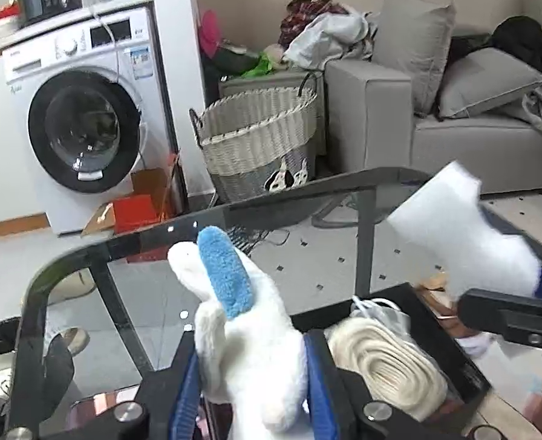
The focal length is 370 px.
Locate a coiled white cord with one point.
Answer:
(388, 368)

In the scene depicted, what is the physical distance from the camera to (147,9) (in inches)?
43.42

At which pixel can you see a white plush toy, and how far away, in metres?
[262, 387], 0.104 metres

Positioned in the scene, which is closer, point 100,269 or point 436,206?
point 436,206

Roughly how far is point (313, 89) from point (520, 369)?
4.288 ft

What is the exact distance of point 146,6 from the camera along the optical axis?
112.1cm

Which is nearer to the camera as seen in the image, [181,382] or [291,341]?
[181,382]

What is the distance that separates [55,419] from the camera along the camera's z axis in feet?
0.875

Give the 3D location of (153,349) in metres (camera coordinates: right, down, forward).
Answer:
(-0.124, 0.136, 0.364)

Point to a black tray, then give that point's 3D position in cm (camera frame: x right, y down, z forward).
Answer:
[455,350], at (13.2, 9.0, 22.8)

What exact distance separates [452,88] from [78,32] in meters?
1.381

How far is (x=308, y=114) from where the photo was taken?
1226mm

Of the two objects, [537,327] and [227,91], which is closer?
[537,327]

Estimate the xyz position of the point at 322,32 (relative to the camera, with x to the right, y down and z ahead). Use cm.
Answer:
(22.2, -78.7, 141.4)

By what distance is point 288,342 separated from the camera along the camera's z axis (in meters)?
0.114

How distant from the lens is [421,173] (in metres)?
0.637

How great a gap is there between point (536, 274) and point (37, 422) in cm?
40.0

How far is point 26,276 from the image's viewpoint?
3.968 ft

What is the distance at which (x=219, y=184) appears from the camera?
1.224m

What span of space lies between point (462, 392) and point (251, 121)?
1.340 m
